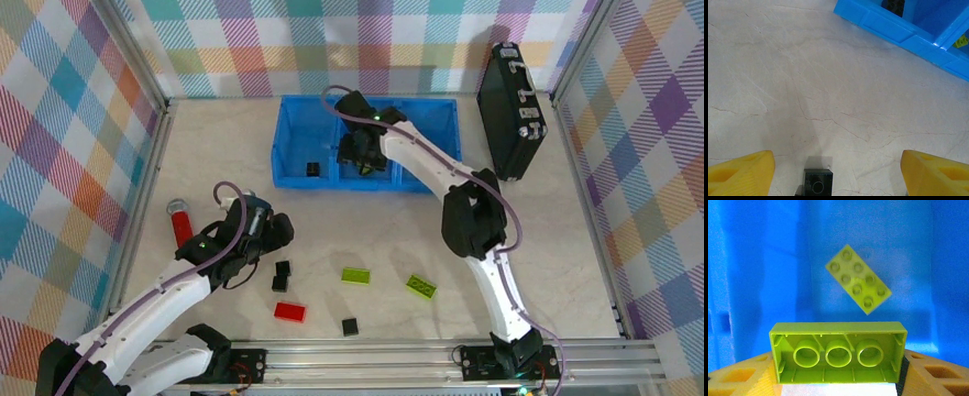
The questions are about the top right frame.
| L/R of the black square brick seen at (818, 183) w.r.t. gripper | Left. |
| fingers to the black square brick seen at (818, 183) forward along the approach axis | 0.052 metres. |
